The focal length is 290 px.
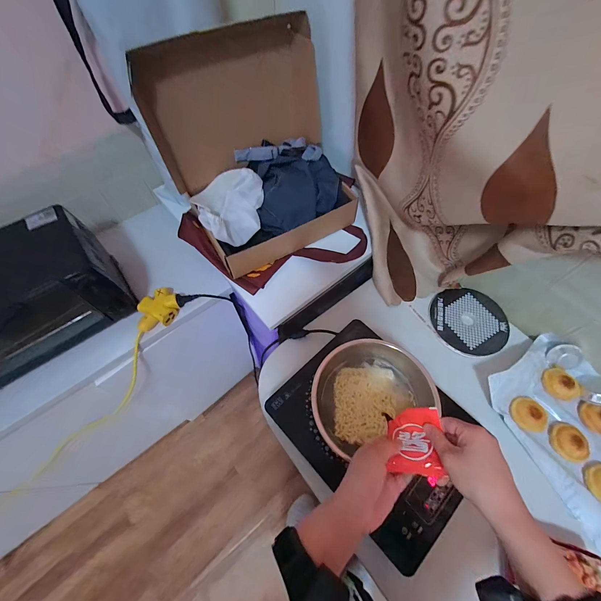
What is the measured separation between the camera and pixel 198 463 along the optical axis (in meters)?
1.15

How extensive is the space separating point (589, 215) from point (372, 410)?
0.42 metres

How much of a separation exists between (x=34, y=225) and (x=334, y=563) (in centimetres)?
77.6

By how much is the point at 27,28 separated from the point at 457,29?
753mm

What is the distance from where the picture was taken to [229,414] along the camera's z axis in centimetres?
123.5

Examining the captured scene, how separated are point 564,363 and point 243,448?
109.9cm

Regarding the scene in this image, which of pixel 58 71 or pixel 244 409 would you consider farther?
pixel 244 409

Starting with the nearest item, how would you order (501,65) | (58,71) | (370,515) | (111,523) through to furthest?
1. (370,515)
2. (501,65)
3. (58,71)
4. (111,523)

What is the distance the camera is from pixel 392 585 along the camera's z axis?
486mm

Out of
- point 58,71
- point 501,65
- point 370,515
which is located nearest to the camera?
point 370,515

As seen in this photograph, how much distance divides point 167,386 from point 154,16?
4.488ft

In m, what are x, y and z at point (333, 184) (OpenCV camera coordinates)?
(0.086, -0.299, 0.737)

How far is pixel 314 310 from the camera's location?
727 millimetres

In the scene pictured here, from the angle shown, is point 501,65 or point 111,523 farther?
point 111,523

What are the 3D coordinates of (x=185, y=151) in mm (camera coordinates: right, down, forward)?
(-264, -342, 656)

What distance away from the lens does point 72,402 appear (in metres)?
0.68

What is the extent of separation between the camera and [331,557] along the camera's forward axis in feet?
0.96

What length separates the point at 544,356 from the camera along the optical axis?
626 mm

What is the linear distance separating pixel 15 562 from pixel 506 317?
1.72m

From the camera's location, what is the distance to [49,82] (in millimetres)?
590

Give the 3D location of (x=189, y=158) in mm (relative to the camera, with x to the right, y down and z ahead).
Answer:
(-262, -333, 673)

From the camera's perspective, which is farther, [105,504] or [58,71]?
[105,504]

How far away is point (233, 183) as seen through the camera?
2.260ft
